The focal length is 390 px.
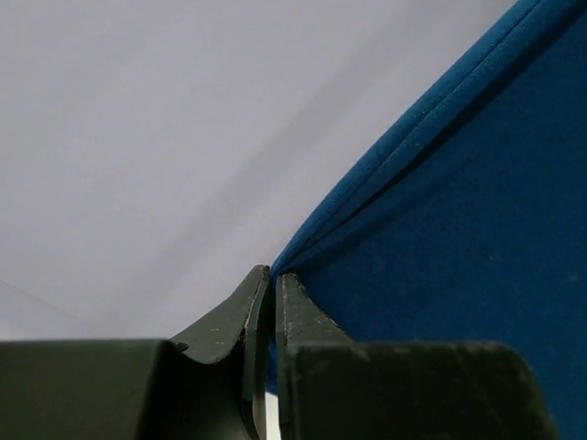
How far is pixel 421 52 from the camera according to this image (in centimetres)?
82.2

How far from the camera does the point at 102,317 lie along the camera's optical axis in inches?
28.99

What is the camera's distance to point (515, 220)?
17.6cm

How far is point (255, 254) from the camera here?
0.832 meters

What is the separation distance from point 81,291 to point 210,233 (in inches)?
10.03

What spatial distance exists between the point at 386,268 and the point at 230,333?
9.9 cm

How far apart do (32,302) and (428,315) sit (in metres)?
0.706

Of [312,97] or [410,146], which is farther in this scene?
[312,97]

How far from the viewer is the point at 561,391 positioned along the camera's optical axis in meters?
0.184

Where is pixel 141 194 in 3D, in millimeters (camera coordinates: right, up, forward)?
(-268, 45, 683)

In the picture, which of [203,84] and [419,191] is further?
[203,84]

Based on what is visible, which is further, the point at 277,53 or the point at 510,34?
the point at 277,53

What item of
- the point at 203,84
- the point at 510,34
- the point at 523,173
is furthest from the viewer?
the point at 203,84

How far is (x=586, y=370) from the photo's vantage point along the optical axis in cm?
18.6

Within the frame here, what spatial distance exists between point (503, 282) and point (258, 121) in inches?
23.92

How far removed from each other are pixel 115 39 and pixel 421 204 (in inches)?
23.36

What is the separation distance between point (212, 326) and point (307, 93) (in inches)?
28.09

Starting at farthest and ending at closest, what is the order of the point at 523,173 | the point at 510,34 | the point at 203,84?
the point at 203,84 > the point at 523,173 > the point at 510,34

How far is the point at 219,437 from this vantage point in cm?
6.0

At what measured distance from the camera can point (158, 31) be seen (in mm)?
607

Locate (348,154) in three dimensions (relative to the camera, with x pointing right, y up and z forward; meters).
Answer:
(0.118, 0.140, 0.838)

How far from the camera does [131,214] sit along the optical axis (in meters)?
0.688

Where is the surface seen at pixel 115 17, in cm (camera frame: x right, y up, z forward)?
(-26.4, 30.0, 57.9)
